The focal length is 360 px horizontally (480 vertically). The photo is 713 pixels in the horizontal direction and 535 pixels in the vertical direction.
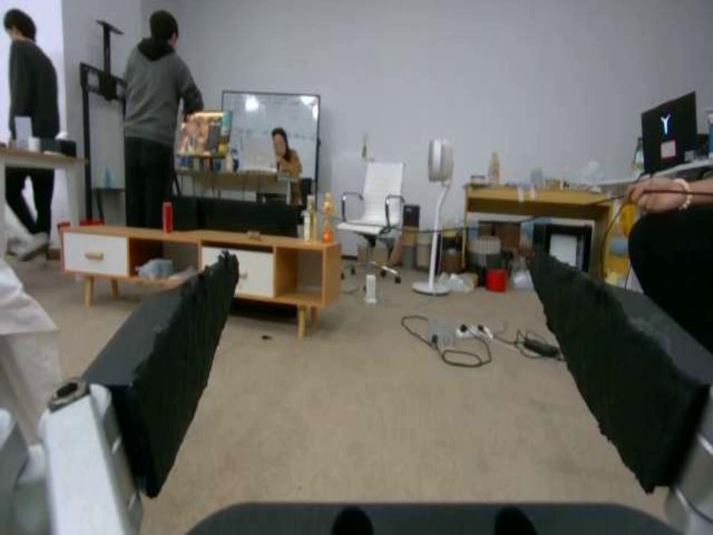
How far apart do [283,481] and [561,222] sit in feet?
12.180

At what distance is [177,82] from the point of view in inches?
110.72

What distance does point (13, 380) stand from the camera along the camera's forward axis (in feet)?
2.560

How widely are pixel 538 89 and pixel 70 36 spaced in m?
4.992

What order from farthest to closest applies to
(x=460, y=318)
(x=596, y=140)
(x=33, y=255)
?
(x=596, y=140)
(x=33, y=255)
(x=460, y=318)

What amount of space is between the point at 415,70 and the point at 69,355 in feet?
13.728

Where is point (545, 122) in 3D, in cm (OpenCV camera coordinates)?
(219.7, -125.1, 426.8)

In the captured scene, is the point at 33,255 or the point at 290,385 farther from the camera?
the point at 33,255

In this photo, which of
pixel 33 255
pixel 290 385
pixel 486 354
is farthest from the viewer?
pixel 33 255

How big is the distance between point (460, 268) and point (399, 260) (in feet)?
2.837

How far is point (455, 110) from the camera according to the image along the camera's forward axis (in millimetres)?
4484

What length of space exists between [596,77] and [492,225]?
1.781 m

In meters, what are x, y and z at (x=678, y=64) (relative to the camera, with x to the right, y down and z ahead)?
(3.469, -1.629, 3.960)

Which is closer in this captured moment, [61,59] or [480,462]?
[480,462]

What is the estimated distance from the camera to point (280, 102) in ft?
15.852

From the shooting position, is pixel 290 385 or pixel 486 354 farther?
pixel 486 354

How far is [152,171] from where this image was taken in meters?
2.726

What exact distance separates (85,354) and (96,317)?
0.545 meters

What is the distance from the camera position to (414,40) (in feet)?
14.897

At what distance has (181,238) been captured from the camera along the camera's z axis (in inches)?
79.92

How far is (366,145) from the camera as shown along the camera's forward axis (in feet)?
15.585

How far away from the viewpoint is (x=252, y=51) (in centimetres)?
500.5

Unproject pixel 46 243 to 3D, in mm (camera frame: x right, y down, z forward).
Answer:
(-2783, -139, 3205)
